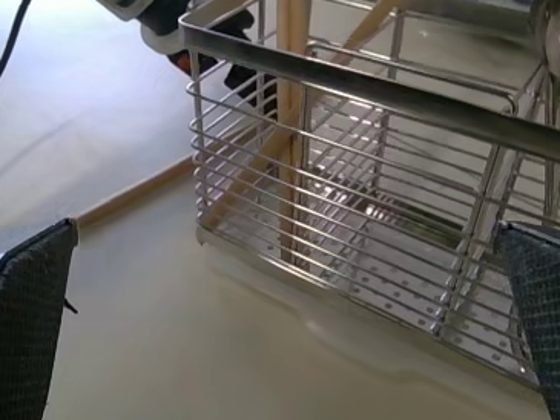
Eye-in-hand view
Prompt: Could you estimate how far the spot at (88, 118) is from the camera, in inches?
Response: 18.0

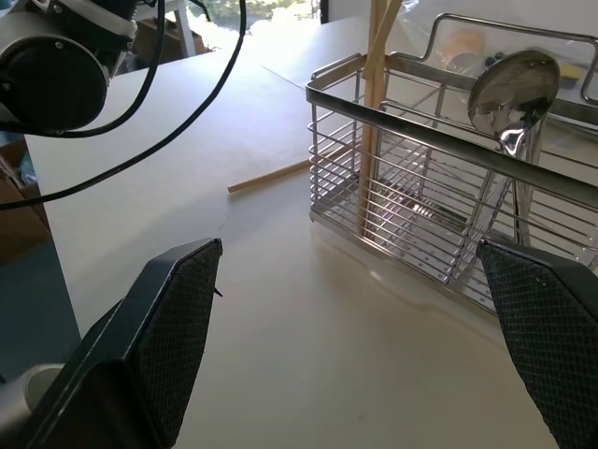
Prompt: Could you estimate how far the spot at (238, 109) is from the camera, in inches?
Response: 21.6

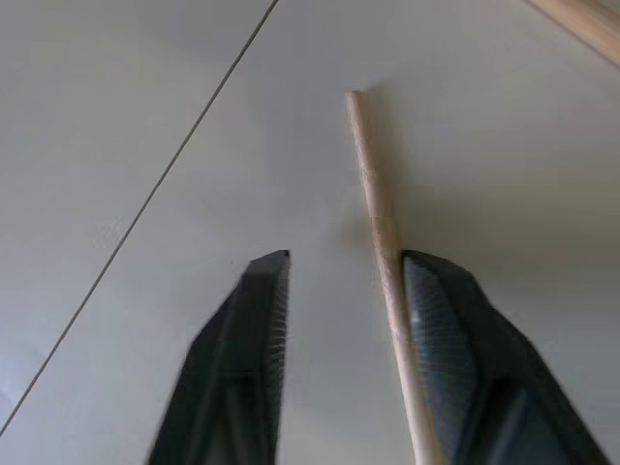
Prompt: Could you estimate how far the spot at (579, 21) is from the camera, in inches?
Response: 3.6

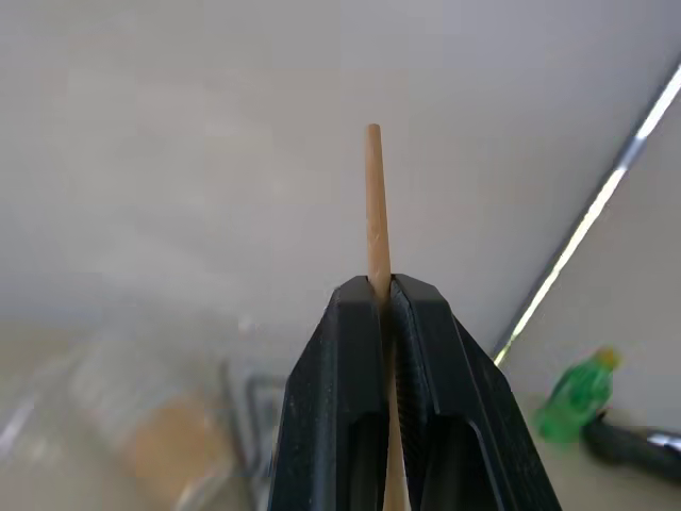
Prompt: Could you estimate how far the spot at (217, 438) is from the camera, in inches?
Response: 13.4

